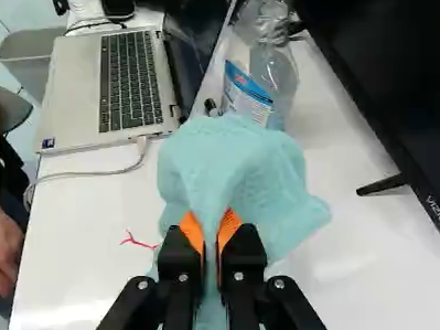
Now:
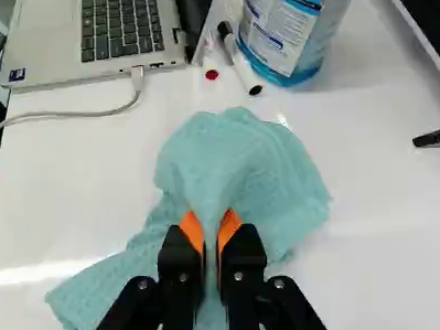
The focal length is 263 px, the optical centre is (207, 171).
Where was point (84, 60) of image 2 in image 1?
[101, 130]
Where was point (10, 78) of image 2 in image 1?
[43, 146]
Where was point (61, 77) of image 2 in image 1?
[82, 145]
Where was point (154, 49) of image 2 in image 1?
[155, 121]
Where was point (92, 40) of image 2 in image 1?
[107, 115]
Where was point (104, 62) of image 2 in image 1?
[116, 132]
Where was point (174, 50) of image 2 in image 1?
[171, 121]
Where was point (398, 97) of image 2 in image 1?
[345, 156]
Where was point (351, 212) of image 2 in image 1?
[308, 248]
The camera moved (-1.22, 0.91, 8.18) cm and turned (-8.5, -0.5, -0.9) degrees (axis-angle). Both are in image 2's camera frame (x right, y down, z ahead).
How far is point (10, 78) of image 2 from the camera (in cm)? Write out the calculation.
Same point in image 1: (43, 146)
Lens distortion: small
With the camera's turn undone = (43, 146) rotated by (8.5, 0.5, 0.9) degrees = (43, 103)
Parallax in x = 43 - 10 = 33 px
Pixels from centre = 43 - 207 = -164 px
Depth = (focal length * move right - pixels from centre * move ahead) / parallax = (263 * (-1.22) - (-164) * 8.18) / 33 = (-320.86 - (-1341.52)) / 33 = 1020.66 / 33 = 30.9 cm
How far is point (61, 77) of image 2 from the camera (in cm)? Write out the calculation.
Same point in image 1: (82, 145)
Lens distortion: small
With the camera's turn undone = (82, 145) rotated by (8.5, 0.5, 0.9) degrees = (82, 103)
Parallax in y = 103 - 77 = 26 px
Pixels from centre = 103 - 171 = -68 px
Depth = (focal length * move down - pixels from centre * move ahead) / parallax = (263 * 0.91 - (-68) * 8.18) / 26 = (239.33 - (-556.24)) / 26 = 795.57 / 26 = 30.6 cm
